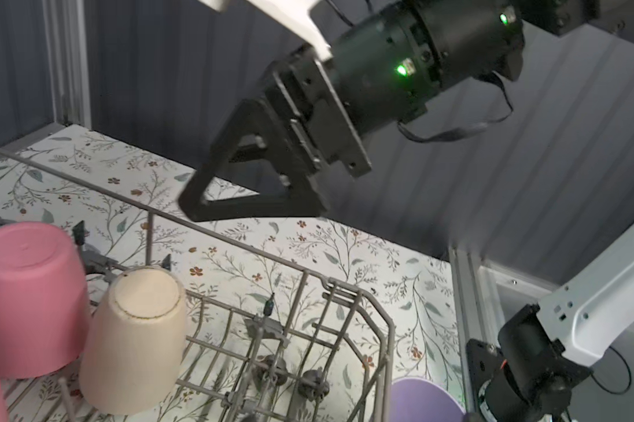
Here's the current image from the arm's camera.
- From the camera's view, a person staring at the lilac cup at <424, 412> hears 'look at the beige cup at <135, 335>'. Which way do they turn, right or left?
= left
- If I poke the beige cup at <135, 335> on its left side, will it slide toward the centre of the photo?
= yes
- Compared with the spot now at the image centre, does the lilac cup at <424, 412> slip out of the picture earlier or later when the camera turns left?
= earlier
